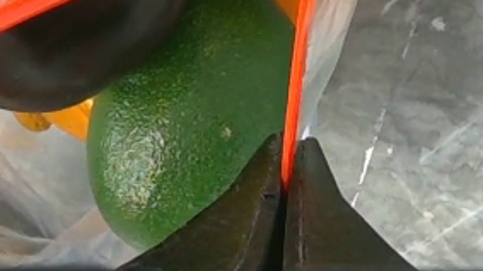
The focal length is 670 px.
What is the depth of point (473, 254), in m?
0.275
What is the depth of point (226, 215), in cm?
9.6
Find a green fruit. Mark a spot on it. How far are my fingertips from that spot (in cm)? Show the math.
Where the fingertips would meet: at (291, 151), depth ≈ 14.9 cm
Green fruit: at (178, 126), depth ≈ 16.7 cm
Ahead = object depth - fingertip depth = 16.7 - 14.9 = 1.8 cm
Right of the fingertips ≈ -2.9 cm
Down from the fingertips ≈ -0.4 cm
Distance = √(ahead² + right² + down²) = √(1.8² + (-2.9)² + (-0.4)²) = 3.4 cm
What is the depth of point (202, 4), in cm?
17.7
